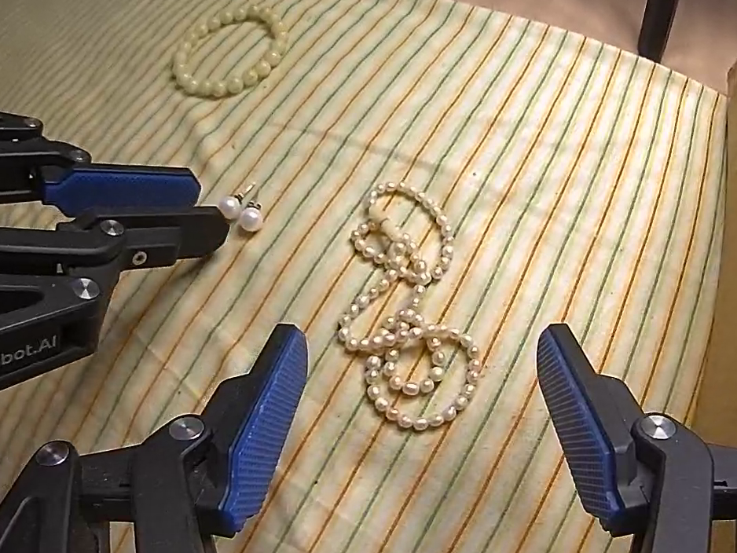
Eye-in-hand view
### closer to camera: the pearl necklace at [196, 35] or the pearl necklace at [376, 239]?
the pearl necklace at [376, 239]

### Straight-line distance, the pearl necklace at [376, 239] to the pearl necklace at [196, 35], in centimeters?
14.9cm

